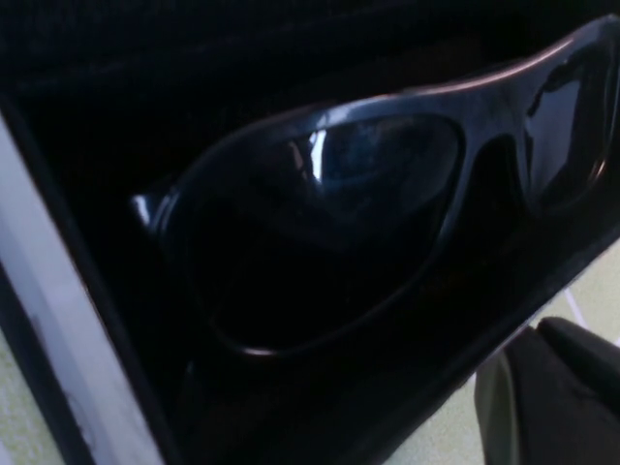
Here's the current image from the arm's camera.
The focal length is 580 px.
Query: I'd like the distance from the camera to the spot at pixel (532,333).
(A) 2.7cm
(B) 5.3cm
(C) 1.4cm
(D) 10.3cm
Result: (D)
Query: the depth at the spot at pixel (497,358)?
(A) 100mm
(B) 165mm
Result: (A)
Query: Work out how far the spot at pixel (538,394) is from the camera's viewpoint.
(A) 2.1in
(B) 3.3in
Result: (B)
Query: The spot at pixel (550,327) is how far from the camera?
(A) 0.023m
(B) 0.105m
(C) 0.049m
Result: (B)
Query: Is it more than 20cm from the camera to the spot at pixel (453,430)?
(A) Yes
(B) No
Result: (B)
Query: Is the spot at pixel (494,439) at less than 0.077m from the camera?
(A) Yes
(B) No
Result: (B)
